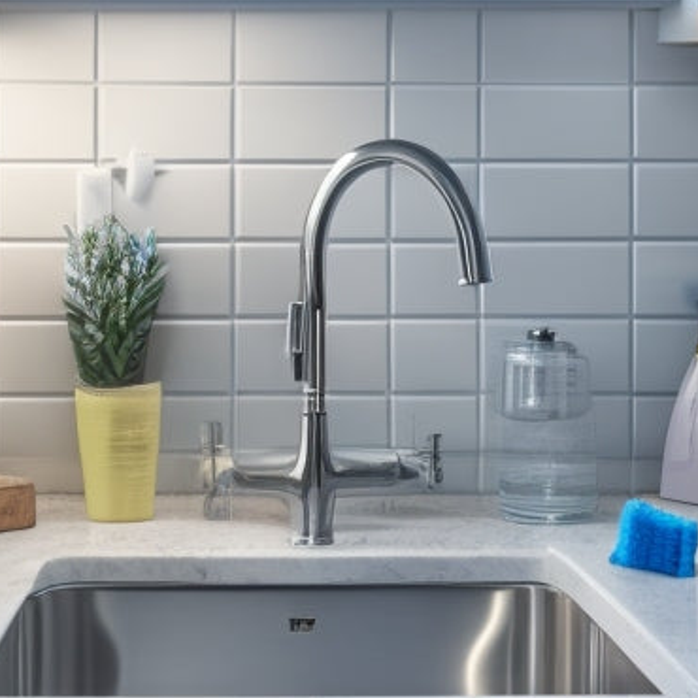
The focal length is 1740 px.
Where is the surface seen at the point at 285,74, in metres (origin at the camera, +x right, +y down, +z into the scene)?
(-0.07, -0.32, 2.06)

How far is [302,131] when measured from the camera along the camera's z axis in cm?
206

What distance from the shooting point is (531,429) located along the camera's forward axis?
2000 mm

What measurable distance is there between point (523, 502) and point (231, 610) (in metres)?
0.37

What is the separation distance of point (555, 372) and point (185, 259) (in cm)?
45

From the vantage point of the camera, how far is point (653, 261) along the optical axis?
2078 millimetres

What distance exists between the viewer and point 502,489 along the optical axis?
1.95m

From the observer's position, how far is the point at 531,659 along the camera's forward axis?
172 cm

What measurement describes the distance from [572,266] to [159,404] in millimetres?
522

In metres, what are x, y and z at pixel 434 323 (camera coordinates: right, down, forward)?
(0.10, -0.03, 2.07)

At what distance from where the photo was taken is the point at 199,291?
6.79ft

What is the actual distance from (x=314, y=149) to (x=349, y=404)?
30 cm

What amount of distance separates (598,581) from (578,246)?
613 mm

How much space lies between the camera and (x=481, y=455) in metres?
2.08

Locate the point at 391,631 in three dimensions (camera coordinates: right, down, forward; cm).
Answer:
(4, 28, 173)

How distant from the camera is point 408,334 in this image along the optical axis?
207 centimetres

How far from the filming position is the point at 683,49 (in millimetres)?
2060

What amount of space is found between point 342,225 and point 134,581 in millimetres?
553
